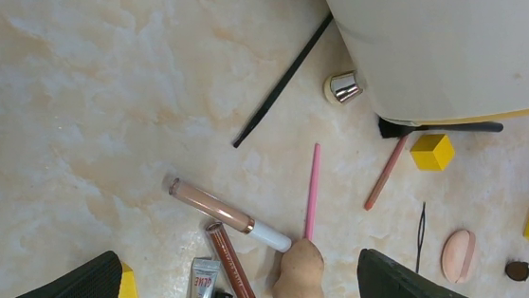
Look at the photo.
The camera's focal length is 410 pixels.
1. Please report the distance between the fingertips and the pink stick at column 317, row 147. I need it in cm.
approx. 20.9 cm
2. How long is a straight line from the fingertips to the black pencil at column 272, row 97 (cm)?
approx. 19.1 cm
